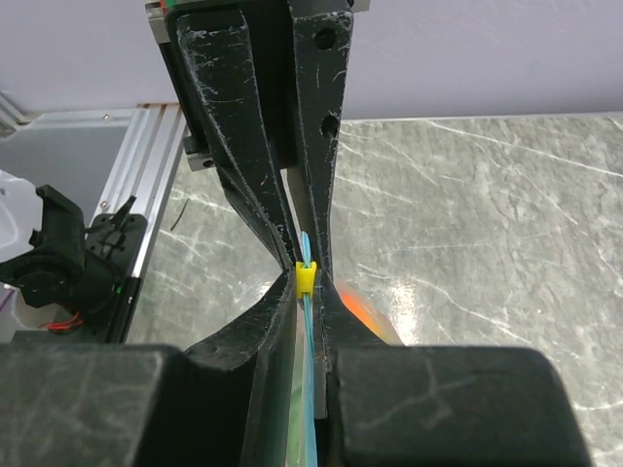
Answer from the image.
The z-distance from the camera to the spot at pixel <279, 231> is 0.16 metres.
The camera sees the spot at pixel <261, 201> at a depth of 0.15 metres.
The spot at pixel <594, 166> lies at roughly 0.45 metres from the camera.
